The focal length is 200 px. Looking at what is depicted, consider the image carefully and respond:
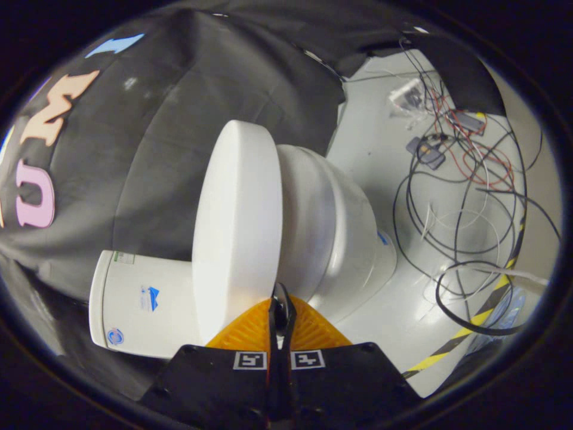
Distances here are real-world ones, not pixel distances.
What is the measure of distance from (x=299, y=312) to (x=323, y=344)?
0.035m

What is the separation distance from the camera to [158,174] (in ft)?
1.660

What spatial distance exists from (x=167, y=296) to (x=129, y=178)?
16.86 inches

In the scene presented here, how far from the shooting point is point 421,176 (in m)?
0.407

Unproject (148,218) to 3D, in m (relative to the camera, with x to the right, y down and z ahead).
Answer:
(-0.455, 0.009, 0.530)

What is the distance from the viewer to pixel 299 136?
26.13 inches

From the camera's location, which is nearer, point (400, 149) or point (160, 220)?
point (400, 149)

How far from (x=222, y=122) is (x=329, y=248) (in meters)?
0.592

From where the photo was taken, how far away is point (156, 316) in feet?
0.966

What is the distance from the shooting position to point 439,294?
0.301 metres

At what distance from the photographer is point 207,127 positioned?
1.737 feet

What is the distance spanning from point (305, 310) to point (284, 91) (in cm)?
75.1

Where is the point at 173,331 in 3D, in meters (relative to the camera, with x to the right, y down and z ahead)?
(-0.236, 0.278, 0.286)

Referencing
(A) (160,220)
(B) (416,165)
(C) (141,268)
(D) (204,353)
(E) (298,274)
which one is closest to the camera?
(D) (204,353)

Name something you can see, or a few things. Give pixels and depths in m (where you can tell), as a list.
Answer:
- pale floor [372, 138]: 0.545 m
- yellow-and-black tape strip [444, 347]
- black cloth wall [163, 149]: 0.487 m
- cistern [145, 305]: 0.300 m

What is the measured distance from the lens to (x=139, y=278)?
344 mm

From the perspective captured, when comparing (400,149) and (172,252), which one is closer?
(400,149)

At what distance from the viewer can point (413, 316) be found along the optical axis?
330 mm
